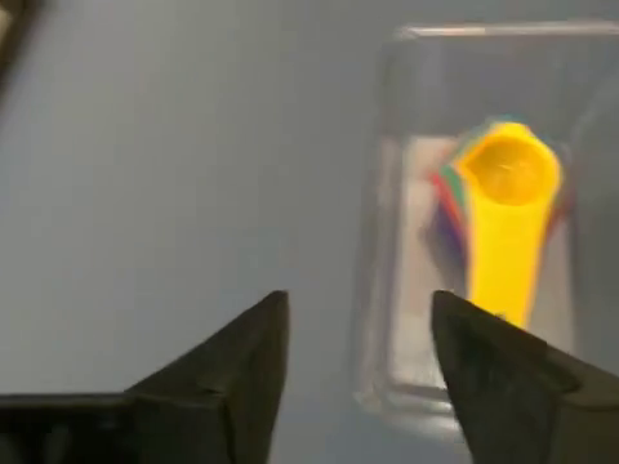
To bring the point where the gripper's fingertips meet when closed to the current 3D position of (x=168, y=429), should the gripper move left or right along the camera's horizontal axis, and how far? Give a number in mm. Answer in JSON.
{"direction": "left", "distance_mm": 28}

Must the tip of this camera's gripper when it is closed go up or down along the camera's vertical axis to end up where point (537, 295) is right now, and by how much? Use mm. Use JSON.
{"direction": "down", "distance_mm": 24}

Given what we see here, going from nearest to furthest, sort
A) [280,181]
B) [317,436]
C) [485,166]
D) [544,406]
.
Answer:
[544,406] → [485,166] → [317,436] → [280,181]

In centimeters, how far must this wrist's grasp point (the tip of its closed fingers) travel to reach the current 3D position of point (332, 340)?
19.8

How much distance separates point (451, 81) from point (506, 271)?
5.82 inches

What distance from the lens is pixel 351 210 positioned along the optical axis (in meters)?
0.333

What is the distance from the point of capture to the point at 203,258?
0.340 m

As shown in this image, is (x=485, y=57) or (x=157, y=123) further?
(x=157, y=123)

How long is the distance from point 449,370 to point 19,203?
0.429m

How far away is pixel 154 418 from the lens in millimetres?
40

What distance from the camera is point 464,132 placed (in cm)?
33.9

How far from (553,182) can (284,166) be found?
205 mm

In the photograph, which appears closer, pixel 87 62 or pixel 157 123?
pixel 157 123

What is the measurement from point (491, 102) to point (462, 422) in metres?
0.292

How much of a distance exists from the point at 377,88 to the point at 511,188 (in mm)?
174

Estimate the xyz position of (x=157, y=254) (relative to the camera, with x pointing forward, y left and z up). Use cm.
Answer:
(34.8, 12.5, -1.9)

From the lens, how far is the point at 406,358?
285mm

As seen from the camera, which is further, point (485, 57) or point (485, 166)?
point (485, 57)

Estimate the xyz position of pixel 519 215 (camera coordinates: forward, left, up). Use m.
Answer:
(0.233, -0.119, 0.009)

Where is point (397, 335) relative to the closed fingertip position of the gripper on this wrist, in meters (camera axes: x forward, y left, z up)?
(0.183, -0.049, -0.053)

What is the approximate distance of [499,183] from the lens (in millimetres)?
248

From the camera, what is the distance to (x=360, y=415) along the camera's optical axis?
27.8cm

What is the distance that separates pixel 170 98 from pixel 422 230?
27.1 cm

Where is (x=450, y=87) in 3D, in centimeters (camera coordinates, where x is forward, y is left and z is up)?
(30.2, -10.3, 10.6)

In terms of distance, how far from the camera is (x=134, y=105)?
0.413 metres

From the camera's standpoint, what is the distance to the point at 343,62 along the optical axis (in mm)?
390

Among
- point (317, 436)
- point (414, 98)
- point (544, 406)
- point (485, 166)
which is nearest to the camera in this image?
point (544, 406)
